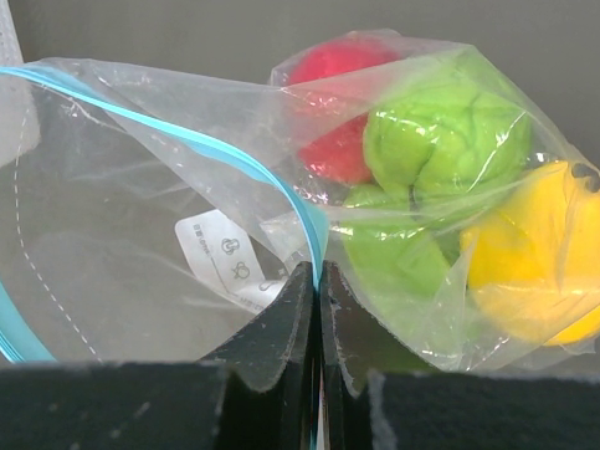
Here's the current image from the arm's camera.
- Let me know the depth of the red fruit at (337, 71). No need to be exact.
- The red fruit at (337, 71) lies at roughly 10 in from the camera.
- I need to know: is the point at (78, 10) over 10 in from the camera? (yes/no)
- yes
- What distance separates the green fruit at (442, 141) from the bag at (119, 215)? No need to be exact.
- Measured in 3D, the distance from the green fruit at (442, 141) to the bag at (119, 215) is 9 in.
- Which one is more distant from the lens: the bag at (119, 215) or the green fruit at (442, 141)?
- Of the bag at (119, 215) and the green fruit at (442, 141), the one farther from the camera is the bag.
- For the log: distance between the red fruit at (337, 71) and the point at (108, 264)? No need to be exact.
- In the real scene, the red fruit at (337, 71) and the point at (108, 264) are separated by 8 in, point to point.
- How far is the point at (242, 295) from where the picture was taken? No need to be exact.
- From the lens, the point at (242, 295) is about 12 in away.
- Does the gap between the lens and the point at (523, 149) exceed 3.5 in? (yes/no)
- yes
- Depth of the point at (219, 234) from the viewer? No need to be exact.
- From the lens, the point at (219, 234) is about 12 in away.
